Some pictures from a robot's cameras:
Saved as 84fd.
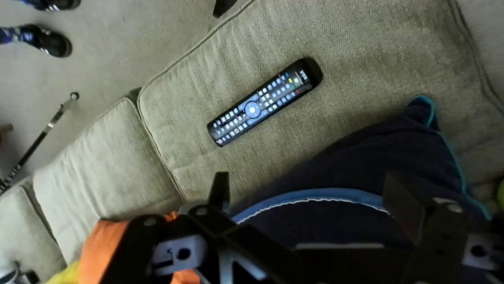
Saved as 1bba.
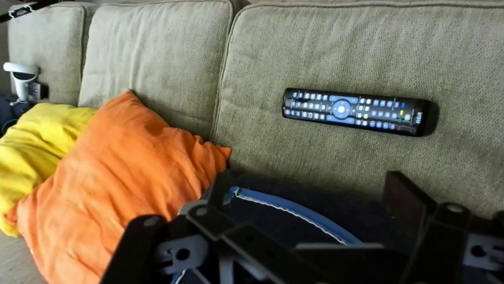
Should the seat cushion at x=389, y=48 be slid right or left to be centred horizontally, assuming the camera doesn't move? Left.
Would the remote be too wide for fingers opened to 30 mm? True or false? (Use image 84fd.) True.
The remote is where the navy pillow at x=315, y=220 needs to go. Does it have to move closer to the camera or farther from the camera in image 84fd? Farther.
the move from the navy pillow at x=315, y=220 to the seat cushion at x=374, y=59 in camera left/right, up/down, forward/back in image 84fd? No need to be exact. 95 mm right / 191 mm up / 80 mm forward.
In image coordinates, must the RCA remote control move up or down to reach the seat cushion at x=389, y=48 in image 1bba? Up.
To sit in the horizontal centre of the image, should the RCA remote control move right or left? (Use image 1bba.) Left.
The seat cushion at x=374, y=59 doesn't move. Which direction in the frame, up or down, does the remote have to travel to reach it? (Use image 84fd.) Up.
